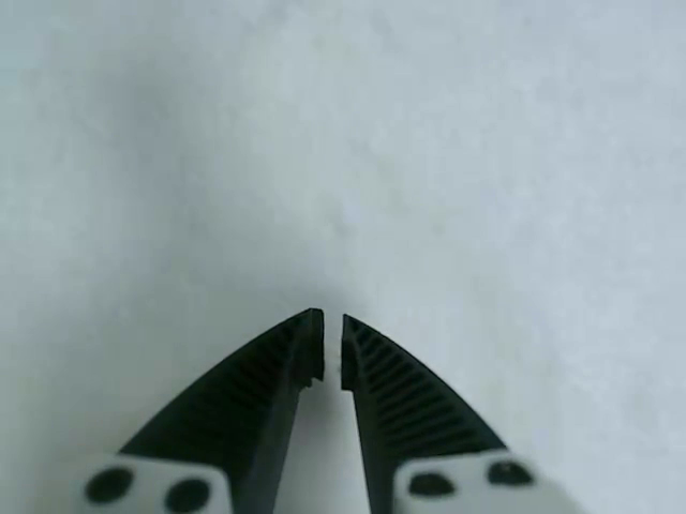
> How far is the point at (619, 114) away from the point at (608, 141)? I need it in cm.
1.1 cm
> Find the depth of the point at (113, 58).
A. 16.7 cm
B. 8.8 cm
A.
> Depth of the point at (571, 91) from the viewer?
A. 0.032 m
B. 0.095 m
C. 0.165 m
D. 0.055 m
C.
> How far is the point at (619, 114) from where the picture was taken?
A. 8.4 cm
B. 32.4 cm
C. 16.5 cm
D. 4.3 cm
C.
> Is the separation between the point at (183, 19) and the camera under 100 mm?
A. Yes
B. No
B.
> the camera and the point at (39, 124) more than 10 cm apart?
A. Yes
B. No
A.
